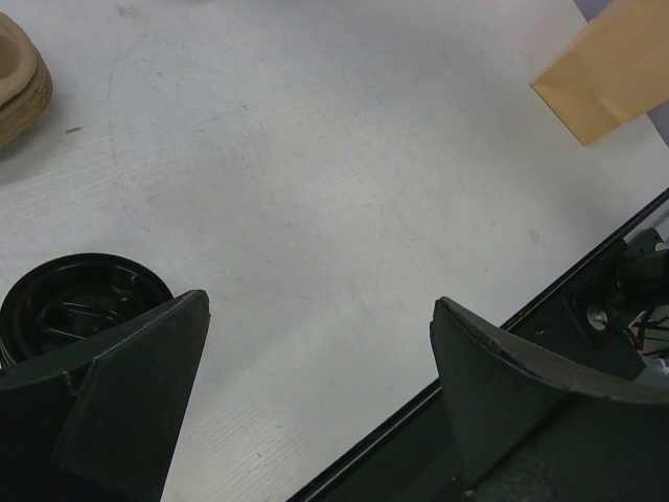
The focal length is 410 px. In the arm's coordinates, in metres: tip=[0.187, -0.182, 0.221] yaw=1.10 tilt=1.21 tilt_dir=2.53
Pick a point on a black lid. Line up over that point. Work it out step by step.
Black lid: at (75, 297)
Going straight down, the gripper lands at: (240, 345)
Error right in the picture: about -0.111 m
Error up in the picture: about 0.020 m
Picture right, in the arm's axes = (cos(yaw), sin(yaw)) = (cos(1.10), sin(1.10)) = (0.454, 0.891)
Picture up, in the arm's axes = (-sin(yaw), cos(yaw)) = (-0.891, 0.454)
Move = error right * picture right + error up * picture up = -0.111 * (0.454, 0.891) + 0.020 * (-0.891, 0.454) = (-0.068, -0.090) m
Target = tip + move = (0.187, -0.182) + (-0.068, -0.090) = (0.119, -0.272) m
Length of the move = sqrt((-0.068)^2 + (-0.090)^2) = 0.113 m
Lined up before the move (within 0.02 m)? 0.113 >= 0.02, so no
